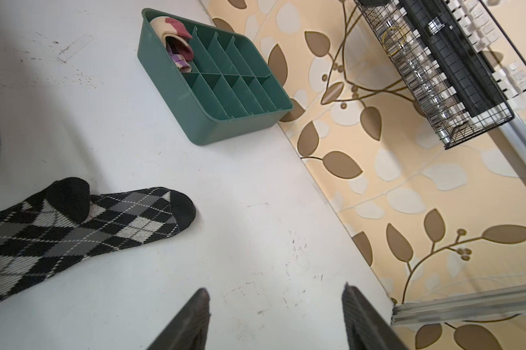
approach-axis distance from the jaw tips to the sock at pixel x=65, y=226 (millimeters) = 131
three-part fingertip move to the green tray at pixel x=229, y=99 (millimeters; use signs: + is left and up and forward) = (97, 14, 427)
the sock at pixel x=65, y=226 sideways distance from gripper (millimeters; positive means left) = 231
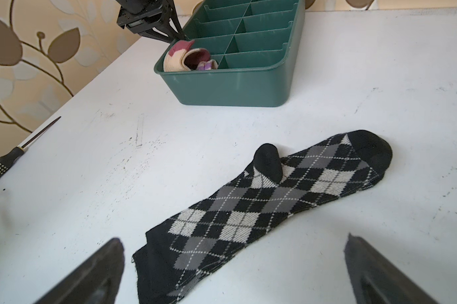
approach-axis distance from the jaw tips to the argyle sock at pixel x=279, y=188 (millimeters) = 146
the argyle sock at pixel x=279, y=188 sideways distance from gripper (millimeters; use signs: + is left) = -55
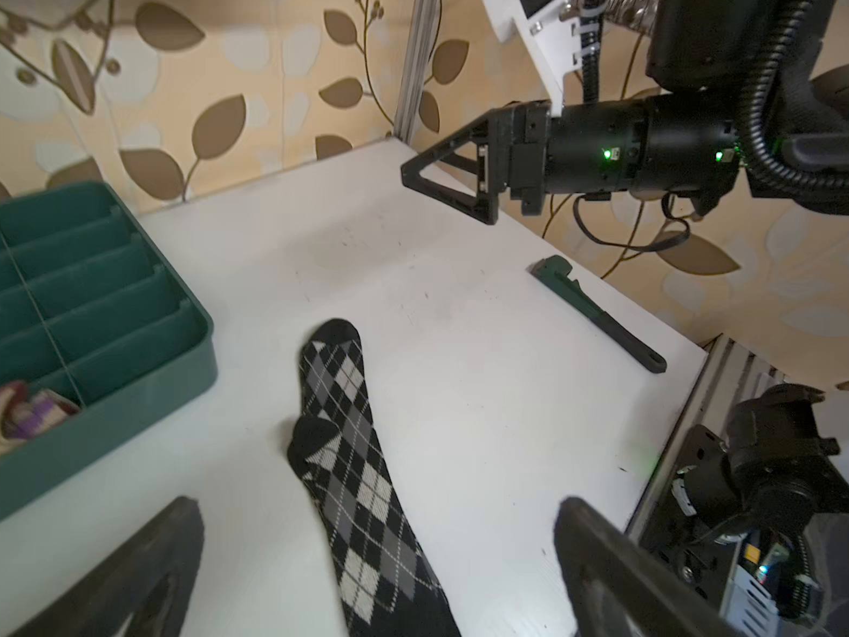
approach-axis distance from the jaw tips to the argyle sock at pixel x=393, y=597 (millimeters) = 110
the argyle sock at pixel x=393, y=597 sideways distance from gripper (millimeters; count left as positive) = -13
